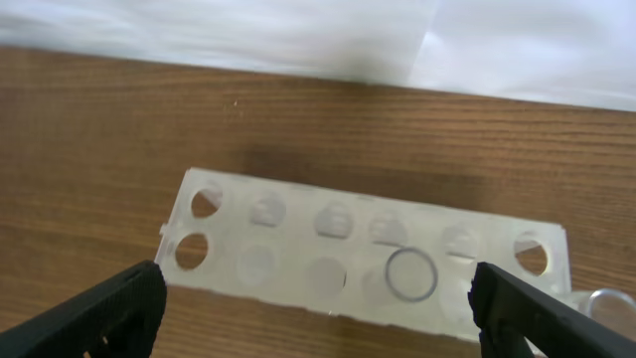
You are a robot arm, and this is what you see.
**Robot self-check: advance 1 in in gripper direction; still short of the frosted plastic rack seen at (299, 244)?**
Yes.

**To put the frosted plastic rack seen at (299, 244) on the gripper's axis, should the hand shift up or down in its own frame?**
Down.

